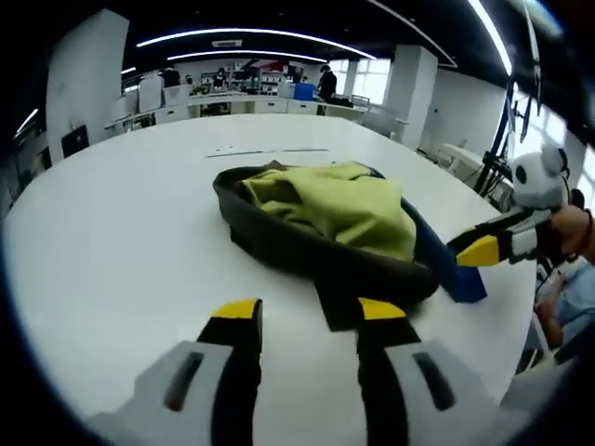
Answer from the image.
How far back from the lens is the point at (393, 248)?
16.2cm
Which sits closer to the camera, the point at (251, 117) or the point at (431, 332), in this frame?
the point at (431, 332)
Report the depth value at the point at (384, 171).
41.4cm
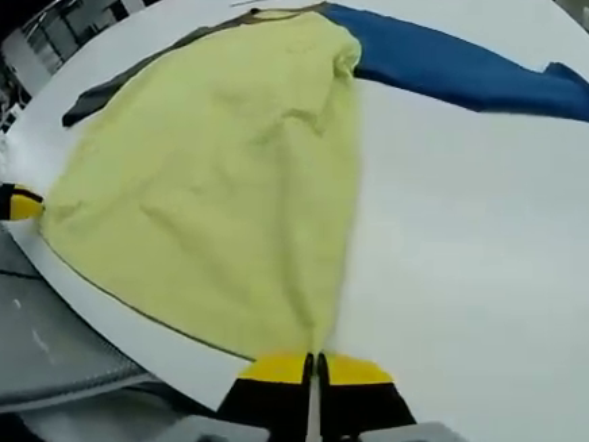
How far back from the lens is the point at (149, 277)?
16.7cm
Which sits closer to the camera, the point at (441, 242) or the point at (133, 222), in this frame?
the point at (441, 242)
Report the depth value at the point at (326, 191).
16.1cm
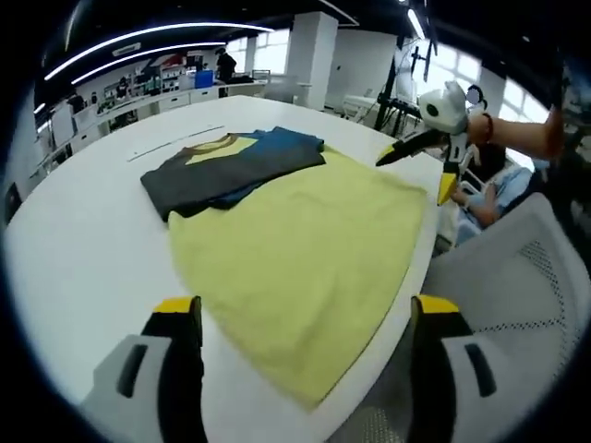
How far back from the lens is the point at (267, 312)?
14.4cm
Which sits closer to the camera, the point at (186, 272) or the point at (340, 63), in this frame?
the point at (186, 272)
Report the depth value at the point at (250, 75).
358.7cm
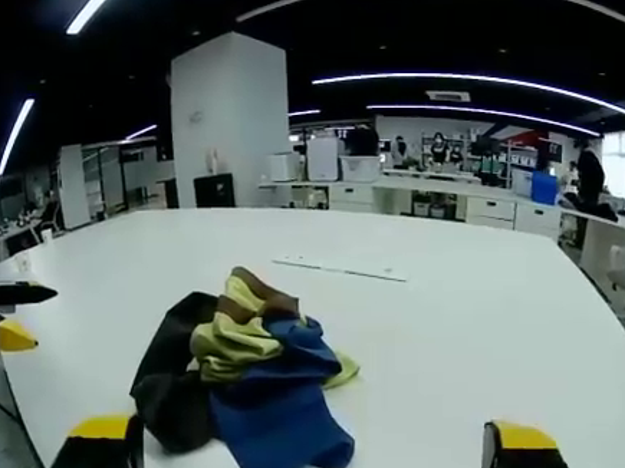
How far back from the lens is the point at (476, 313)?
41.0cm
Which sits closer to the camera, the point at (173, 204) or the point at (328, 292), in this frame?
the point at (328, 292)
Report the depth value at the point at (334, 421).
22.6cm
